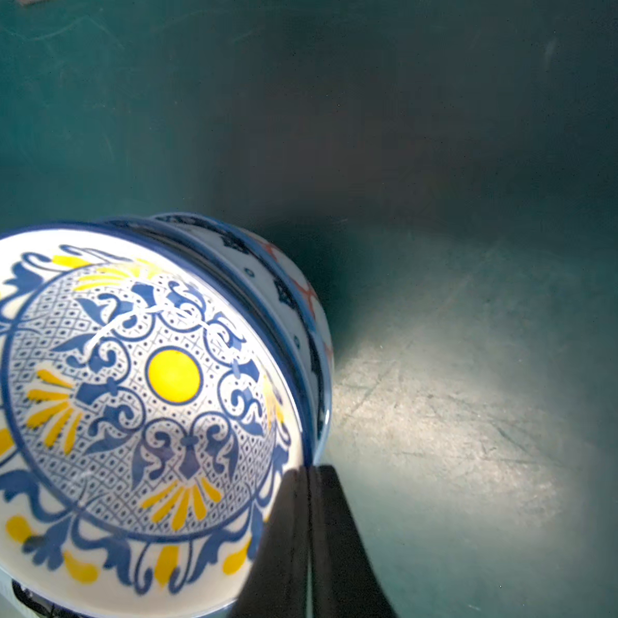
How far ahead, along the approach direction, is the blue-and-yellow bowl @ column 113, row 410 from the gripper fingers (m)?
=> The blue-and-yellow bowl @ column 113, row 410: 0.048 meters.
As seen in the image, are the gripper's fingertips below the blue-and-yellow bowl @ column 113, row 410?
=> Yes.
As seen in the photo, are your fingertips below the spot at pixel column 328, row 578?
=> No.
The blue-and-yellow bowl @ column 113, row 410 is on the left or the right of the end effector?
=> The blue-and-yellow bowl @ column 113, row 410? left.
